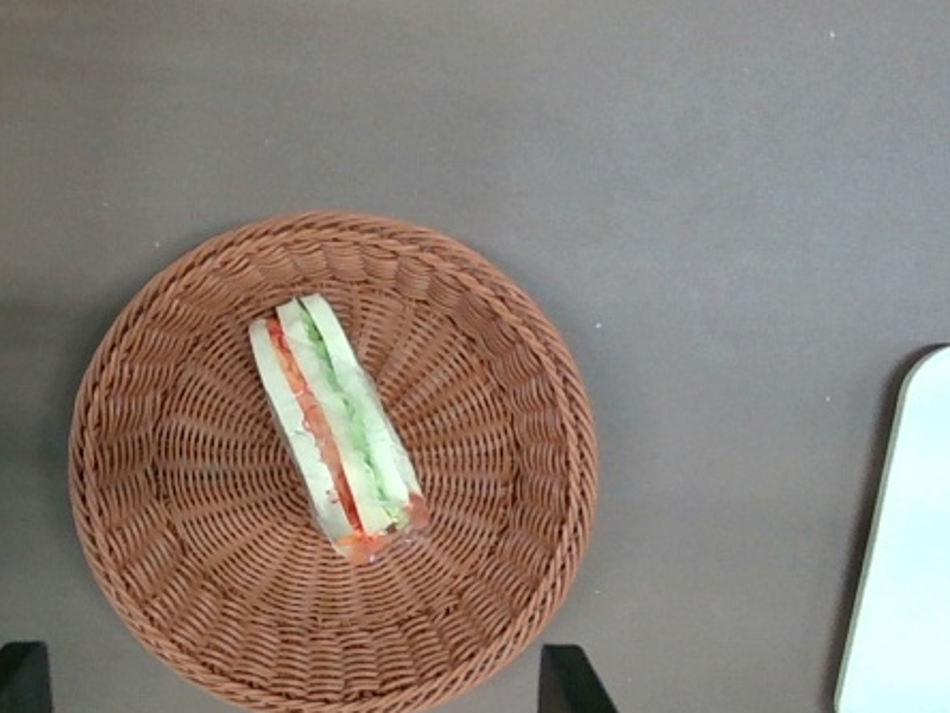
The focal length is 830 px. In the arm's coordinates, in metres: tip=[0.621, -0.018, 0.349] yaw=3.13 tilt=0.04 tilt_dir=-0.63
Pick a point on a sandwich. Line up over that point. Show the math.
Sandwich: pixel (330, 425)
Spot straight below the gripper: (352, 419)
Error right in the image ≈ -0.011 m
Error up in the image ≈ -0.004 m
Image right, in the arm's axes = (cos(yaw), sin(yaw)) = (cos(3.13), sin(3.13)) = (-1.000, 0.012)
Image up, in the arm's axes = (-sin(yaw), cos(yaw)) = (-0.012, -1.000)
Move = error right · image right + error up · image up = -0.011 · (-1.000, 0.012) + (-0.004) · (-0.012, -1.000) = (0.011, 0.004) m
New position = tip + move = (0.621, -0.018) + (0.011, 0.004) = (0.632, -0.014) m
Distance to move = √(0.011² + 0.004²) = 0.012 m
Lined up before moving (within 0.02 m)? 0.012 < 0.02, so yes
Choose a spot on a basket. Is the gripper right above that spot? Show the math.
Basket: pixel (167, 506)
Spot straight below the gripper: (352, 419)
Error right in the image ≈ -0.117 m
Error up in the image ≈ -0.067 m
Image right, in the arm's axes = (cos(yaw), sin(yaw)) = (cos(3.13), sin(3.13)) = (-1.000, 0.012)
Image up, in the arm's axes = (-sin(yaw), cos(yaw)) = (-0.012, -1.000)
Move = error right · image right + error up · image up = -0.117 · (-1.000, 0.012) + (-0.067) · (-0.012, -1.000) = (0.118, 0.066) m
New position = tip + move = (0.621, -0.018) + (0.118, 0.066) = (0.739, 0.048) m
Distance to move = √(0.118² + 0.066²) = 0.135 m
Lined up (within 0.02 m)? 0.135 ≥ 0.02, so no
